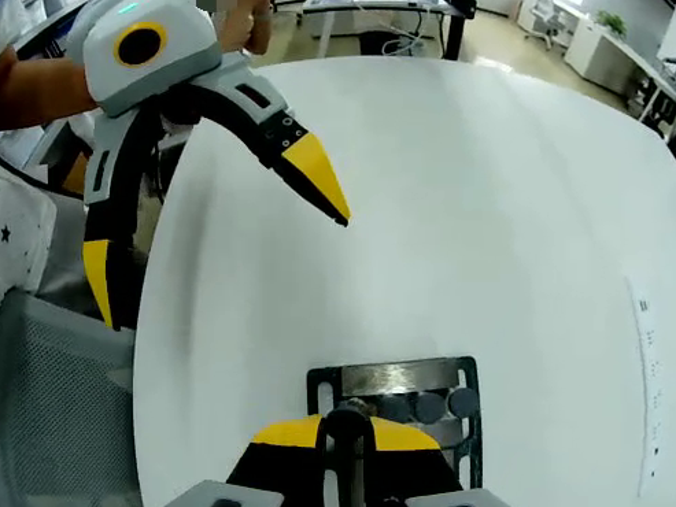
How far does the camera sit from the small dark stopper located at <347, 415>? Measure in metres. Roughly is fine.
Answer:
0.11 m.
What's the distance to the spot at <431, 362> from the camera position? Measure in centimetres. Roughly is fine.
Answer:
18 cm.
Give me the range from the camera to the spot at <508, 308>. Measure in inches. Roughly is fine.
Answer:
9 in.
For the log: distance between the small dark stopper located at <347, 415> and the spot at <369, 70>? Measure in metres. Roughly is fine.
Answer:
0.49 m.
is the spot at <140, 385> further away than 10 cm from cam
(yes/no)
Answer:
Yes.
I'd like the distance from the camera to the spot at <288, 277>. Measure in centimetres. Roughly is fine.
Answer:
26 cm.
